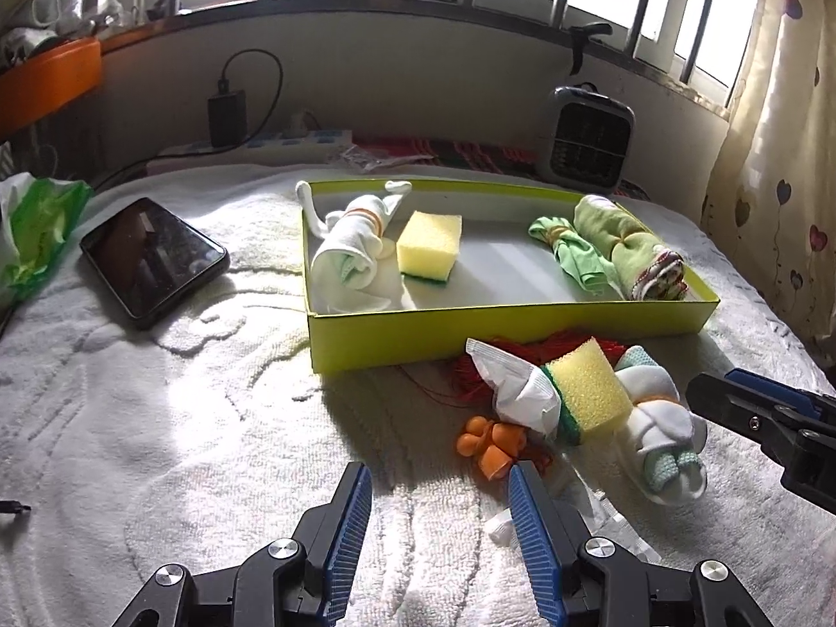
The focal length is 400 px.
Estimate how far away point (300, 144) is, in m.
0.37
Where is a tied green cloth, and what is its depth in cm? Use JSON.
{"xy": [574, 252], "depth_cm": 26.1}
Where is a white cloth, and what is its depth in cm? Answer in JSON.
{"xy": [658, 424], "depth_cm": 15.5}
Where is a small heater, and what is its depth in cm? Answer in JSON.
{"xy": [593, 140], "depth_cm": 39.1}
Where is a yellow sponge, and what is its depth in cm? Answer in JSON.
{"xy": [430, 246], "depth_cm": 20.8}
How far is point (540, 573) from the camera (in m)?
0.08
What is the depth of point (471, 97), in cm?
47.0
